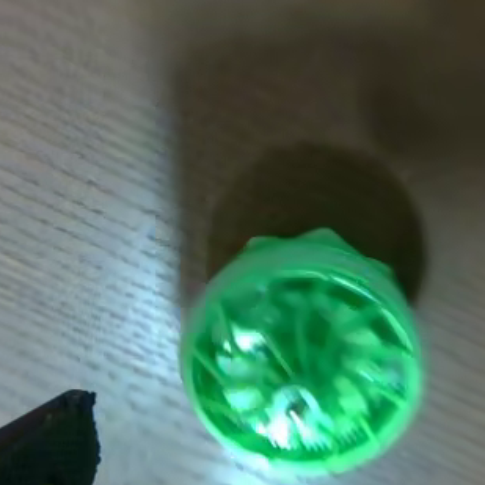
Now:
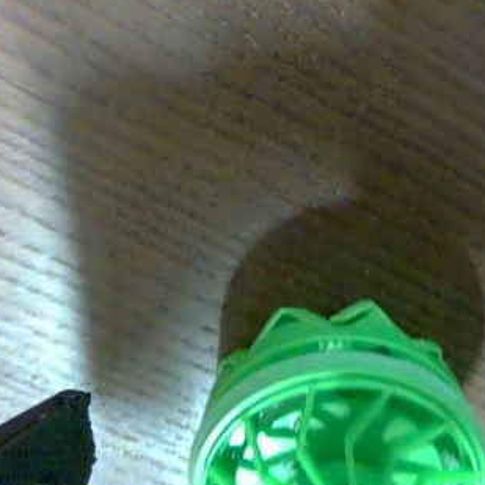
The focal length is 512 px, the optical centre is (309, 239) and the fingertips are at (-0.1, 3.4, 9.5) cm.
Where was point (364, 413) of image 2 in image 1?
[310, 298]
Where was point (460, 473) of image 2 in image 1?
[397, 354]
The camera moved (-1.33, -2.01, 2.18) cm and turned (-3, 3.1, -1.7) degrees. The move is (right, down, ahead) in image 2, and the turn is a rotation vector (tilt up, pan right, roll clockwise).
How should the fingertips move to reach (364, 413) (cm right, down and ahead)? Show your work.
In image 1: (310, 298)
Lens distortion: small
Corrected for the turn = (310, 298) rotated by (3, -3.1, 1.7) degrees = (281, 271)
Disparity in y = 271 - 413 = -142 px
Pixels from centre = 271 - 239 = 32 px
Depth = (focal length * move down - pixels from centre * move ahead) / disparity = (512 * (-2.01) - 32 * 2.18) / (-142) = (-1029.12 - 69.76) / (-142) = -1098.88 / (-142) = 7.7 cm
Right of the camera = (x - centre x) * depth / focal length = (364 - 309) * 7.7 / 512 = 0.8 cm
Down from the camera = (y - centre y) * depth / focal length = (413 - 239) * 7.7 / 512 = 2.6 cm
From the fingertips = (right, down, depth) - fingertips = (0.8, 2.6, 7.7) - (-0.1, 3.4, 9.5) = (0.9, -0.8, -1.8) cm
Between the fingers? maybe
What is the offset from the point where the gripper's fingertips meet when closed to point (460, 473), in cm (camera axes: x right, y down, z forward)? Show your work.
In image 1: (397, 354)
Lens distortion: small
Corrected for the turn = (397, 354) rotated by (3, -3.1, 1.7) degrees = (365, 327)
Disparity in y = 327 - 473 = -146 px
Pixels from centre = 327 - 239 = 88 px
Depth = (focal length * move down - pixels from centre * move ahead) / disparity = (512 * (-2.01) - 88 * 2.18) / (-146) = (-1029.12 - 191.84) / (-146) = -1220.96 / (-146) = 8.4 cm
Right of the camera = (x - centre x) * depth / focal length = (460 - 309) * 8.4 / 512 = 2.5 cm
Down from the camera = (y - centre y) * depth / focal length = (473 - 239) * 8.4 / 512 = 3.8 cm
From the fingertips = (right, down, depth) - fingertips = (2.5, 3.8, 8.4) - (-0.1, 3.4, 9.5) = (2.6, 0.4, -1.1) cm
Between the fingers? maybe
